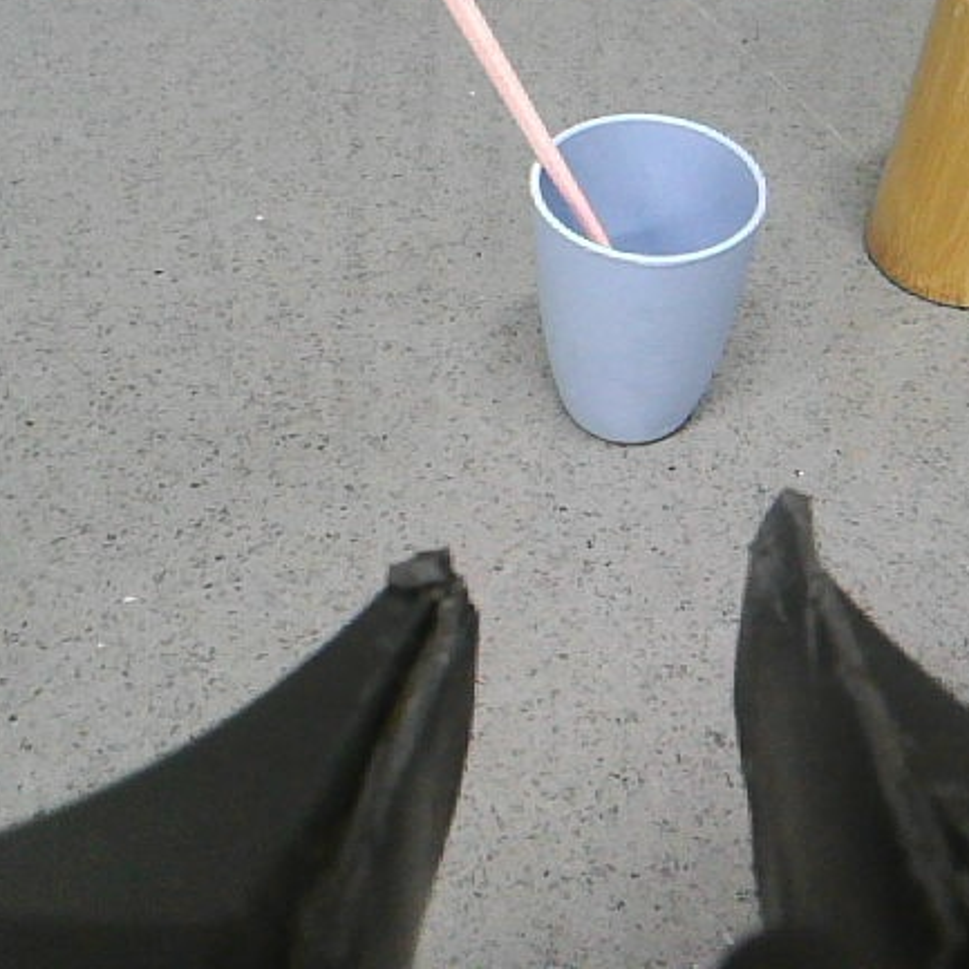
Width across the cup, please.
(1) 46 mm
(2) 71 mm
2

Please report the distance between the lens and the chopstick.
(1) 196 mm
(2) 334 mm
(3) 570 mm
2

How long is the cup physically?
(1) 117 mm
(2) 208 mm
1

